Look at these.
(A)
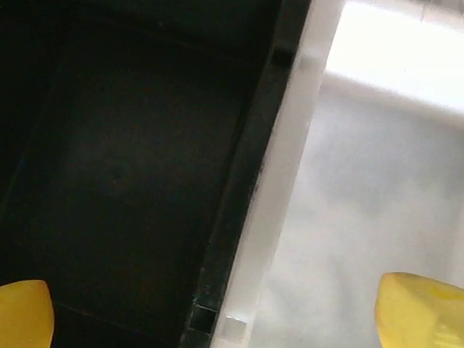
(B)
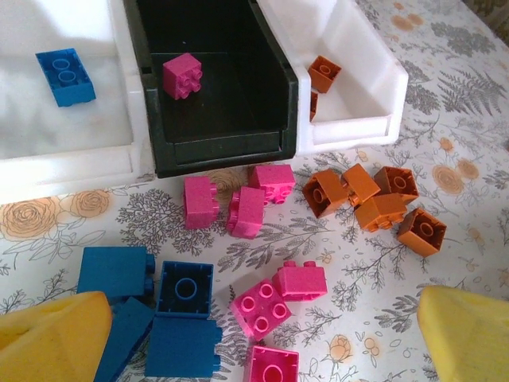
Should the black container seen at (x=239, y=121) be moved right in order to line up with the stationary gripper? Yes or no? Yes
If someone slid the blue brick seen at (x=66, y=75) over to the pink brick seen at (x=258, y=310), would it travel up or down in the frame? Down
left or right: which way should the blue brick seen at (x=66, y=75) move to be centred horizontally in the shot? Right
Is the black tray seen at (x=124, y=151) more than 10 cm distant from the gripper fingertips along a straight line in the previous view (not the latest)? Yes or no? Yes
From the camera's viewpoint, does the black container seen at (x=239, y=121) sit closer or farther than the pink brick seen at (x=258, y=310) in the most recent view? Farther
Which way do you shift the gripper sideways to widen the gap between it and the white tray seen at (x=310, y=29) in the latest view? Left
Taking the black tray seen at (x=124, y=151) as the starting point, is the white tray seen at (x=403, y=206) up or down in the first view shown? Down
